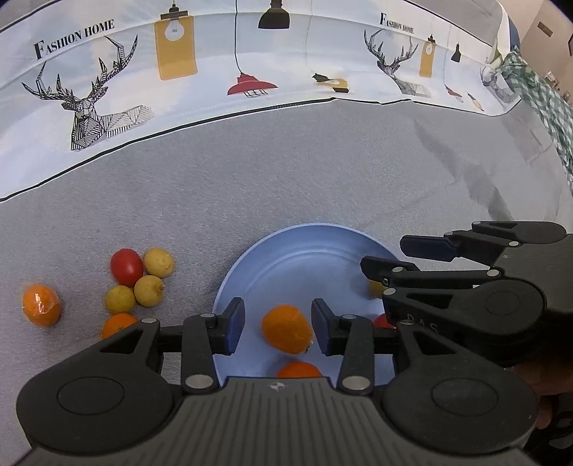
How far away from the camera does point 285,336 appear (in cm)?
19.1

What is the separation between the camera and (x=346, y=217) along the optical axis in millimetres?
285

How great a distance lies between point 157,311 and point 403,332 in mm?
194

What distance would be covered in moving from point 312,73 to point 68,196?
0.43 metres

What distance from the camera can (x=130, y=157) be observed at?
0.26m

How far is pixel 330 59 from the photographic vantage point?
0.43 m

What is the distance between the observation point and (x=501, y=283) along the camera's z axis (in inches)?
3.84

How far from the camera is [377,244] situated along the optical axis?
0.24 meters

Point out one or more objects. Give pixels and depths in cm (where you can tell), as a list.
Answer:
- wrapped orange (41,304)
- printed cloth (143,89): 30.9 cm
- light blue plate (297,258): 24.1 cm
- red tomato (383,320)
- green checked cloth (537,89)

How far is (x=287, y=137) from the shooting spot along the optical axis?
31.9cm

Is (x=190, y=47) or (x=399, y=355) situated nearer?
(x=399, y=355)

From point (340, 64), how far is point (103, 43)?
42.9 centimetres

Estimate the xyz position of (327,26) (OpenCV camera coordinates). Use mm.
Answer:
(89, -396, 371)

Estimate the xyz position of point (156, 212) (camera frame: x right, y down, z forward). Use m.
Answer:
(-0.122, -0.027, 0.243)

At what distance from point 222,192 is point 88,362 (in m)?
0.23

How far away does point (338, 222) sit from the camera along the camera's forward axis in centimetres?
27.9

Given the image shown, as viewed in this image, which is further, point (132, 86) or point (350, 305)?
point (132, 86)

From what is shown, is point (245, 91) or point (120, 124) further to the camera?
point (245, 91)
